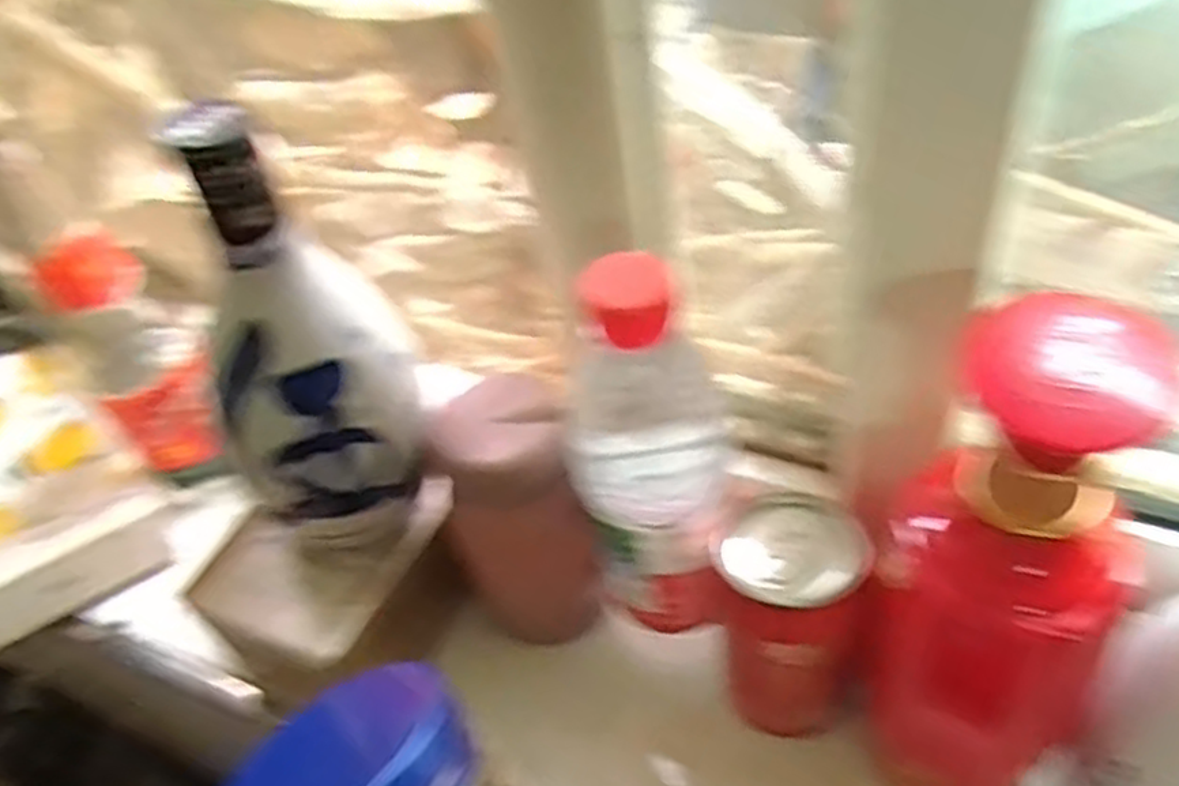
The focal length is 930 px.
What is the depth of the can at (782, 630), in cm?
39.8
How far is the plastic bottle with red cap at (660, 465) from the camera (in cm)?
36.8
